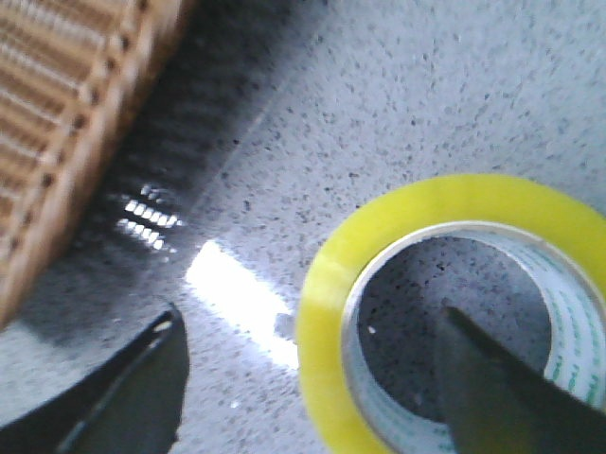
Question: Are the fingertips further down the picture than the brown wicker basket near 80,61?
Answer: Yes.

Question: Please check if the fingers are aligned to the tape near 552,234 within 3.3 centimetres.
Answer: No.

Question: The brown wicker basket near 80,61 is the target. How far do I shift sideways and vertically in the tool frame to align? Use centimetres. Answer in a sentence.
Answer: In the tool frame, pointing the fingers straight at the brown wicker basket near 80,61 calls for a shift of 9.7 centimetres left and 6.3 centimetres up.

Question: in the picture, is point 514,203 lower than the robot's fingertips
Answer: No.

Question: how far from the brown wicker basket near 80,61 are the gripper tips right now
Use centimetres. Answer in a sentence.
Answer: From the end effector fingertips to the brown wicker basket near 80,61 it is 16.5 centimetres.

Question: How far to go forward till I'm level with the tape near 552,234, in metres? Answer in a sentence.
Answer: The forward distance from the fingertips along the tool axis to the tape near 552,234 is 0.032 metres.

